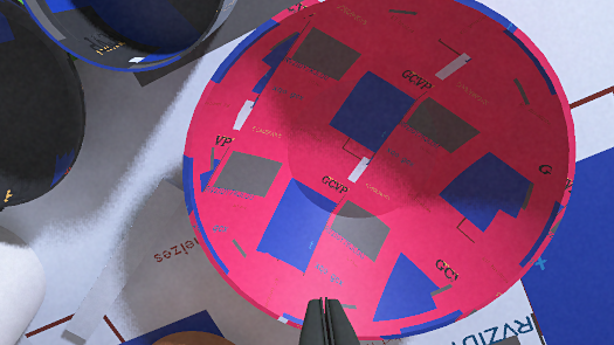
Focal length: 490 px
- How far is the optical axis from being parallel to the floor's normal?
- ~23 deg
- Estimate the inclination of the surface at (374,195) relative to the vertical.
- ~90 deg
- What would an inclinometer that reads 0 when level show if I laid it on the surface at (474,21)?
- ~55 deg
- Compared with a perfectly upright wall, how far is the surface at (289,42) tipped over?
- ~43 deg
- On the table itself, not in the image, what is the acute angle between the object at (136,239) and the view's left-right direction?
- ~55 deg
